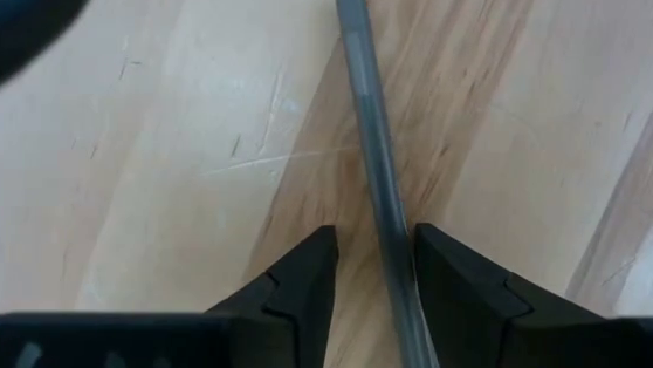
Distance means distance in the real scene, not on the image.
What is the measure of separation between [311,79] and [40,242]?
0.085m

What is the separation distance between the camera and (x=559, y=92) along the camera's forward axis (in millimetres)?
92

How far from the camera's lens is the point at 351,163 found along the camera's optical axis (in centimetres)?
9.7

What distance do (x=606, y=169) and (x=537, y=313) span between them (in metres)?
0.059

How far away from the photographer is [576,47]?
9.0 cm

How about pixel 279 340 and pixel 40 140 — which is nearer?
pixel 279 340

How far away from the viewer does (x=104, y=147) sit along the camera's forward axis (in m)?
0.101

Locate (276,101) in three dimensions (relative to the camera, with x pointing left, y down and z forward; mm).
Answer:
(13, -21, 97)

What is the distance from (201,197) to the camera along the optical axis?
101 millimetres

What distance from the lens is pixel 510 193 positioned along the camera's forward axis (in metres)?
0.096

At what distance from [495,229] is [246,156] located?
6.8cm

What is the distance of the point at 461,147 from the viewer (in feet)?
0.312

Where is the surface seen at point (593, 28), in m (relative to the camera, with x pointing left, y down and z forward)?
(-0.066, -0.038, 0.090)

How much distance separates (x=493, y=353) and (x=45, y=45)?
12.3 centimetres

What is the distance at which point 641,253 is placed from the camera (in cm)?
9.6

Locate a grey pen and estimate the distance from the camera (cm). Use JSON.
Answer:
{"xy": [387, 208], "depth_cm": 9.5}

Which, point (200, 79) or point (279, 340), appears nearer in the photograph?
point (279, 340)
